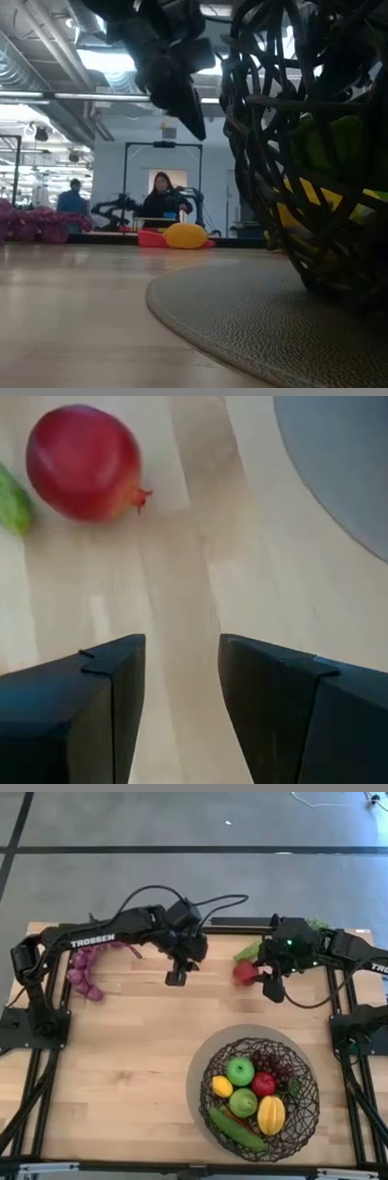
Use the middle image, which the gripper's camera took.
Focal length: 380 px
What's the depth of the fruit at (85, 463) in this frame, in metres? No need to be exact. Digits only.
0.25
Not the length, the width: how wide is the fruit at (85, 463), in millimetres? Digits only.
80
